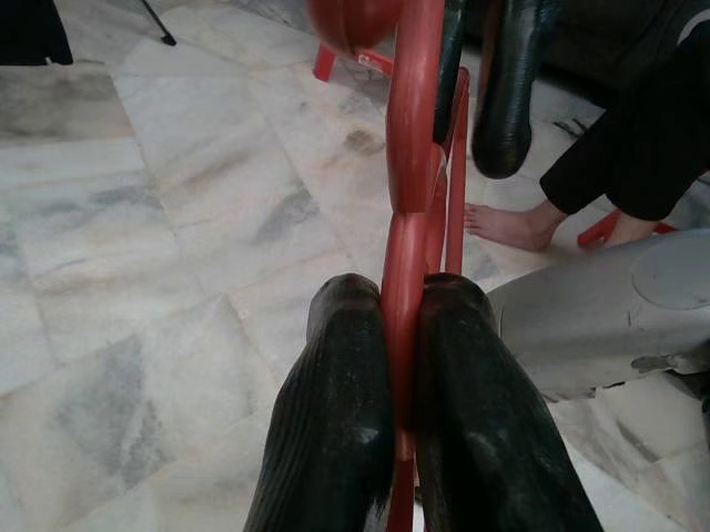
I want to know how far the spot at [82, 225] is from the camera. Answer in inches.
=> about 38.2 inches
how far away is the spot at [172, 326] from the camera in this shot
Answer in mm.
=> about 888 millimetres
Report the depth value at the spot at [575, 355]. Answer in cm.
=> about 27.6 centimetres
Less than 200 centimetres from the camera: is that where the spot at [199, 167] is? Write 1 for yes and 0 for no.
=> 1
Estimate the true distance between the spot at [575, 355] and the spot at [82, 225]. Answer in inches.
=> about 40.1 inches
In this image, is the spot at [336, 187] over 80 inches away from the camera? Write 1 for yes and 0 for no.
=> 0
